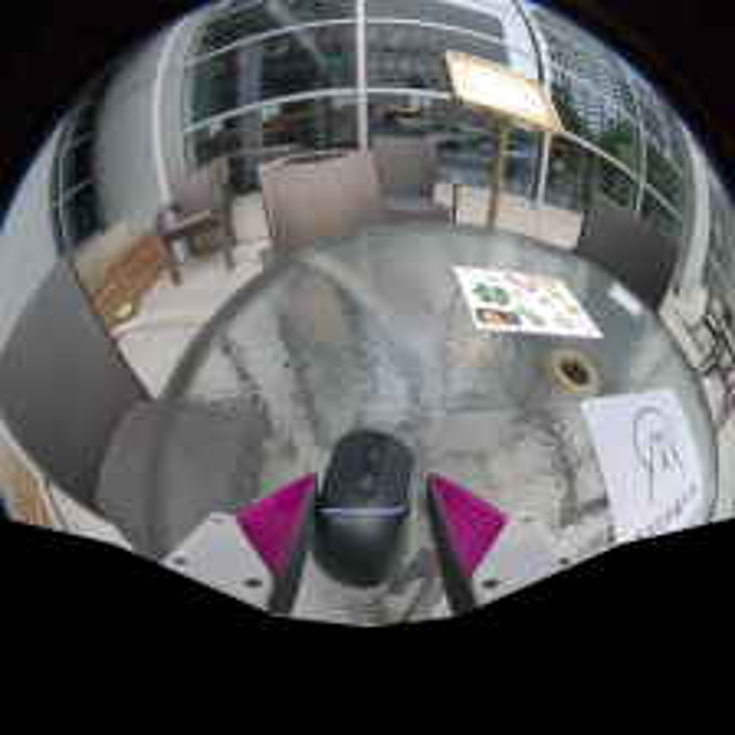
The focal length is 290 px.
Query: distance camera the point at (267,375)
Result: About 11.0 inches from the camera.
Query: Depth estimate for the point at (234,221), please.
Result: The depth is 90.4 inches.
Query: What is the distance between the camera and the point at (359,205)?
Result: 41.3 inches, roughly.
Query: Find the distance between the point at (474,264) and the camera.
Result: The depth is 17.1 inches.
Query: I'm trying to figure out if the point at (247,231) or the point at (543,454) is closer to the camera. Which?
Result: Looks like the point at (543,454).
